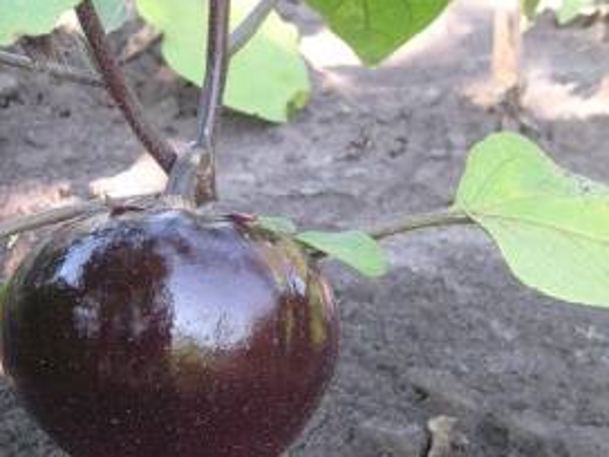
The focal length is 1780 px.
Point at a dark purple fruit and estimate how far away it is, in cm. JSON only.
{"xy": [171, 346], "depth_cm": 51.3}
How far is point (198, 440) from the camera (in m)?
0.524
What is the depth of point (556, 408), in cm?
66.1
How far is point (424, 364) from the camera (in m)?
0.688
